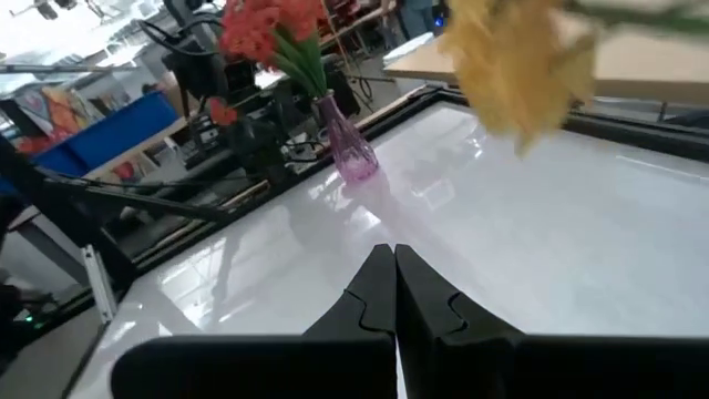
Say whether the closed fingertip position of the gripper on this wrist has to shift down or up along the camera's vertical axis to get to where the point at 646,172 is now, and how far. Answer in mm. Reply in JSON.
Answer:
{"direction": "up", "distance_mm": 45}

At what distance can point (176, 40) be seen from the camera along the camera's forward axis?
0.54 m

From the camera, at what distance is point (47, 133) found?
211.0 centimetres

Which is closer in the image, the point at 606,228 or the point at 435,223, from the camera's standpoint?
the point at 606,228

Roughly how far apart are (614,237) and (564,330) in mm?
96

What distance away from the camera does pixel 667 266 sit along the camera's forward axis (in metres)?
0.25

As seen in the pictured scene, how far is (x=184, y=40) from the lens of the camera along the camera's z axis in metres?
0.52

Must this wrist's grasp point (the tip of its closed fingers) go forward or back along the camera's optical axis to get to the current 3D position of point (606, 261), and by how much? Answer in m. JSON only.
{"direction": "forward", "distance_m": 0.164}

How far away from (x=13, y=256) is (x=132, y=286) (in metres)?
3.35

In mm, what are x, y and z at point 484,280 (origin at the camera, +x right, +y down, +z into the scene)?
(111, 70, 314)

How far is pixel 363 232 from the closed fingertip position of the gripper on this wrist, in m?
0.36

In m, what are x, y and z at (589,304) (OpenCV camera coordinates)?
(0.164, 0.073, 0.252)

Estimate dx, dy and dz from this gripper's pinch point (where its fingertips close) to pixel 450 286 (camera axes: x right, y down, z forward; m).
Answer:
(0.009, 0.000, -0.032)

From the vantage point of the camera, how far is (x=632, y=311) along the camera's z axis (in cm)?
23.5

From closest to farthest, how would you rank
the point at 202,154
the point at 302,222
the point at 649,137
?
the point at 649,137
the point at 202,154
the point at 302,222

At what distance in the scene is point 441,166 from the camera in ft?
1.69

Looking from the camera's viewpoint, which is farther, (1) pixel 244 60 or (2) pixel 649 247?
(1) pixel 244 60

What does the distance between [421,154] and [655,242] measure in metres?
0.35

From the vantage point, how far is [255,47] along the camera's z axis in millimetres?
435

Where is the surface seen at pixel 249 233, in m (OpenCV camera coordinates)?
(-0.196, 0.058, 0.645)

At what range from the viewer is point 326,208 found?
0.58 metres

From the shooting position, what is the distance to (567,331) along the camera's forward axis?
24.4cm

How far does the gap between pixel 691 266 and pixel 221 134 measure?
499mm

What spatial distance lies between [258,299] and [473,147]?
361 millimetres

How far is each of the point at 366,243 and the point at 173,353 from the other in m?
0.41

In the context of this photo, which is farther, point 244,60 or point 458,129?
point 458,129

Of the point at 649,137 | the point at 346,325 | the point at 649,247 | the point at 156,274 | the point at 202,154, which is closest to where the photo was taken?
the point at 346,325
